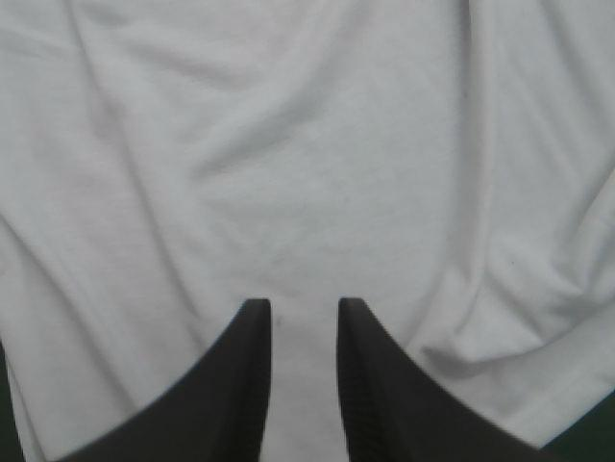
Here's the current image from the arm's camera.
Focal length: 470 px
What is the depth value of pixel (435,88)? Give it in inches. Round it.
10

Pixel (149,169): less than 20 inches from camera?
Yes

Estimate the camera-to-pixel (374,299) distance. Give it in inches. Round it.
10

